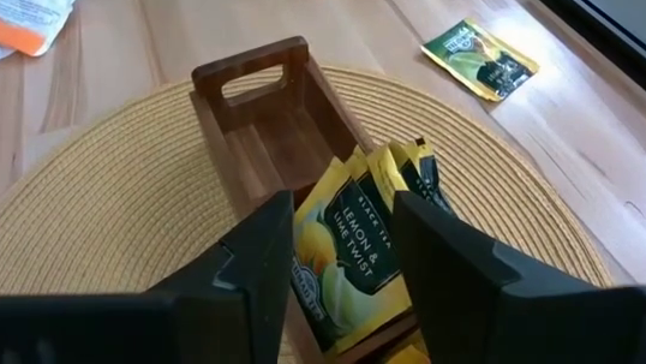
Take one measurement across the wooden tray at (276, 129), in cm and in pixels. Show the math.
Actual size ≈ 7.7 cm
Opposite edges: (211, 152), (338, 98)
Size in the image = √((338 - 211)² + (152 - 98)²) = 138 px
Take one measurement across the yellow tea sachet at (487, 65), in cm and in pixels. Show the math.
Actual size ≈ 7.4 cm
Opposite edges: (441, 35), (518, 86)
Size in the image = √((518 - 441)² + (86 - 35)²) = 92 px
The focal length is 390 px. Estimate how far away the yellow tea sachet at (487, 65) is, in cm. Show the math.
Distance = focal length × actual size / size in the image = 390 × 7.4 / 92 = 31.4 cm
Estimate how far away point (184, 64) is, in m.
0.308
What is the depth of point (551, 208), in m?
0.242
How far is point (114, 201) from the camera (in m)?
0.239
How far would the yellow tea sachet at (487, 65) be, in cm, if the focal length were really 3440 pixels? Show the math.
Distance = focal length × actual size / size in the image = 3440 × 7.4 / 92 = 276.7 cm
